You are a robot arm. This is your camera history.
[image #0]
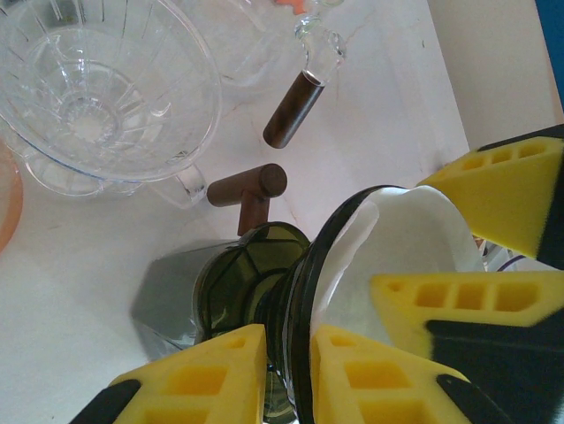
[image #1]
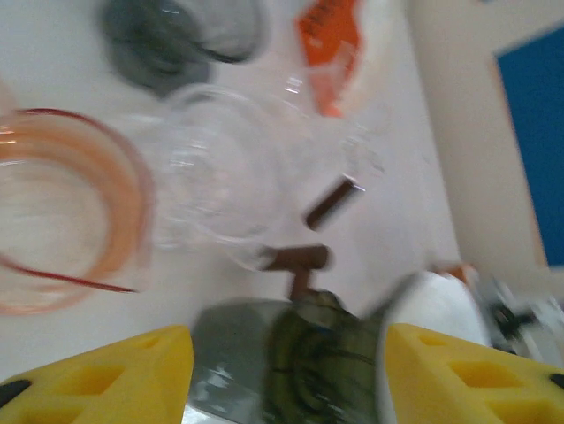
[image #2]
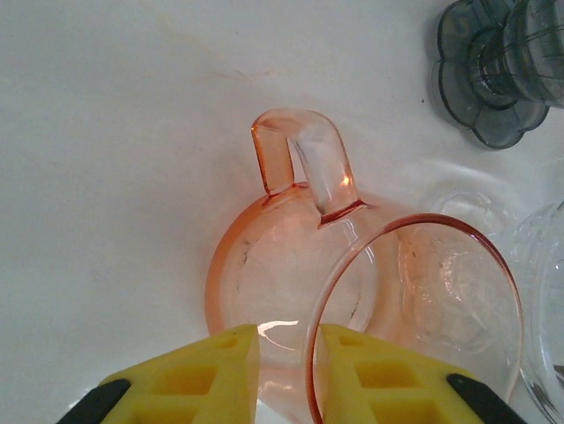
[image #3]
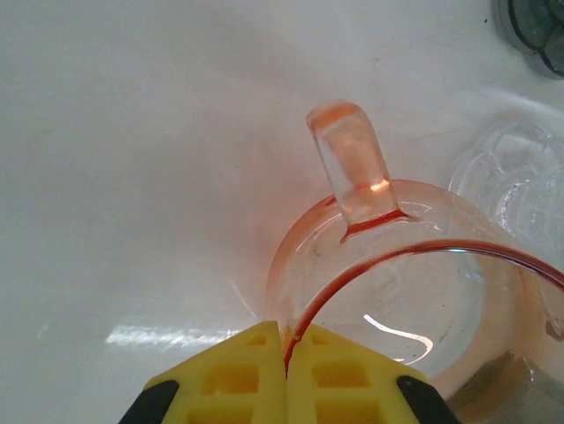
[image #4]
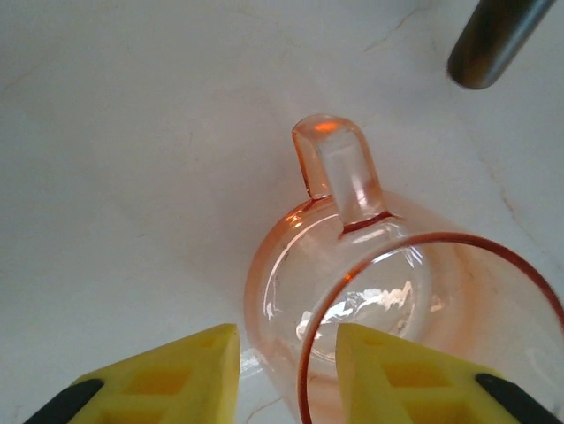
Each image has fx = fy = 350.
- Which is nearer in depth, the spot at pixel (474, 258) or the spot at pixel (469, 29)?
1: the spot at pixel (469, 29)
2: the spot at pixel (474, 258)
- 1
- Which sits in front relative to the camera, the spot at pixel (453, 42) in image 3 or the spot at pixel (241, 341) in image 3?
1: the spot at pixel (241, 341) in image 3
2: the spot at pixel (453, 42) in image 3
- 1
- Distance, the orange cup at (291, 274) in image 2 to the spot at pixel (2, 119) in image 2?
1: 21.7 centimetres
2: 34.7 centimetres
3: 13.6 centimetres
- 3
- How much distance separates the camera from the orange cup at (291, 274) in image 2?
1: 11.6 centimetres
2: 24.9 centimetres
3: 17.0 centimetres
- 3
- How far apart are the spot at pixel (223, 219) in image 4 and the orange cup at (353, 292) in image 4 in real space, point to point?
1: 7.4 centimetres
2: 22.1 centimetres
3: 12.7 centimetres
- 1
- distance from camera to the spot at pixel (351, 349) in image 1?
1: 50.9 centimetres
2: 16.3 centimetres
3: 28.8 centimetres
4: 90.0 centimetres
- 2
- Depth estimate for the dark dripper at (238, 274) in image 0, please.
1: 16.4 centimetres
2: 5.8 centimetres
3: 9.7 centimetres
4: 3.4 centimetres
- 1
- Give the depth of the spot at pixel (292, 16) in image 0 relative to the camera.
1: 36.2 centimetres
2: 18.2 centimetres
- 1
